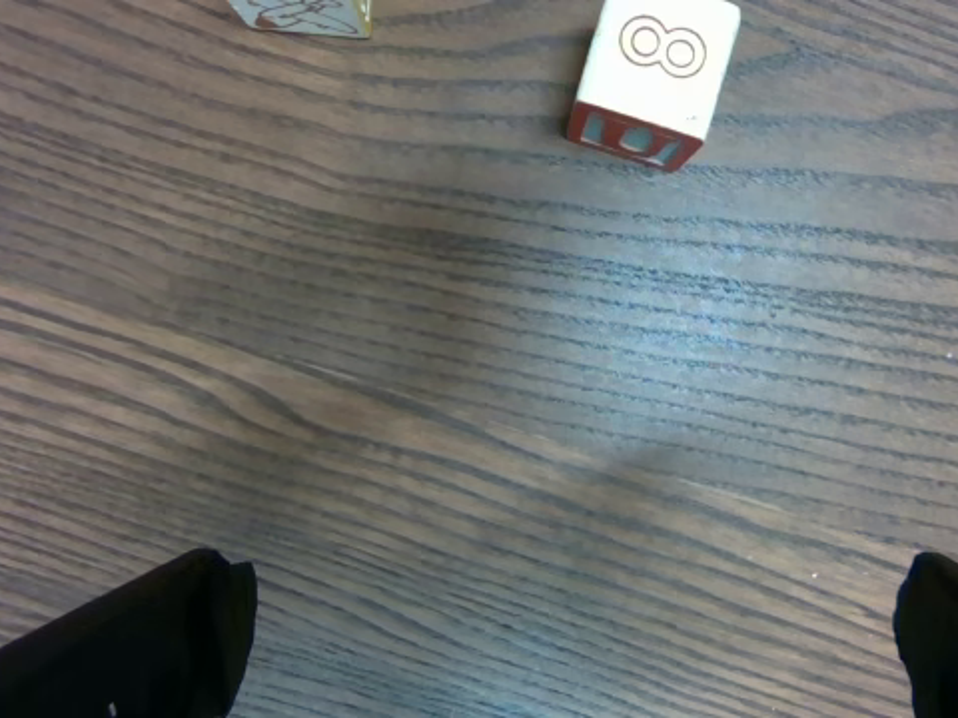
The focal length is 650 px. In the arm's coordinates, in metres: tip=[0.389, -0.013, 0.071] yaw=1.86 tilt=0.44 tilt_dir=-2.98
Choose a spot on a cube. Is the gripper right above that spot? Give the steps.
Cube: at (661, 48)
Going straight down, the gripper lands at: (529, 483)
Error right in the picture ≈ 0.028 m
Error up in the picture ≈ 0.102 m
Picture right, in the arm's axes = (cos(yaw), sin(yaw)) = (cos(1.86), sin(1.86)) = (-0.285, 0.958)
Picture up, in the arm's axes = (-sin(yaw), cos(yaw)) = (-0.958, -0.285)
Move = error right × picture right + error up × picture up = 0.028 × (-0.285, 0.958) + 0.102 × (-0.958, -0.285) = (-0.106, -0.002) m
Target = tip + move = (0.389, -0.013) + (-0.106, -0.002) = (0.283, -0.015) m
Distance to move = √((-0.106)² + (-0.002)²) = 0.106 m
Lined up (within 0.02 m)? 0.106 ≥ 0.02, so no
